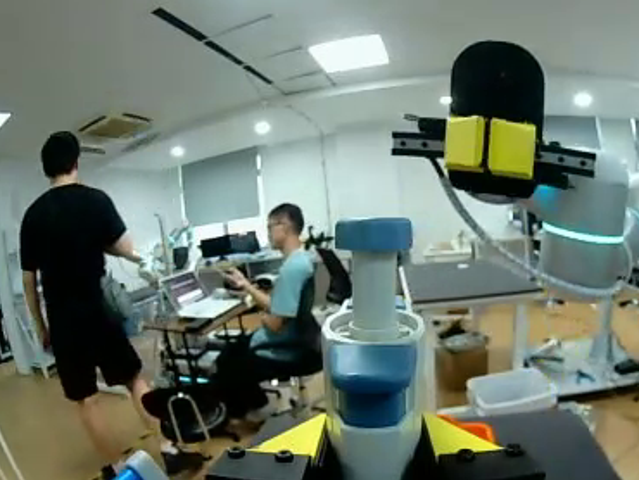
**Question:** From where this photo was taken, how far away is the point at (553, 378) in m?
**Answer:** 1.81

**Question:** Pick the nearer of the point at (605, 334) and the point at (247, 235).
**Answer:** point at (605, 334)

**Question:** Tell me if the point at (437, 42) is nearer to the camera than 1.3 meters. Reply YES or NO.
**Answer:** NO.

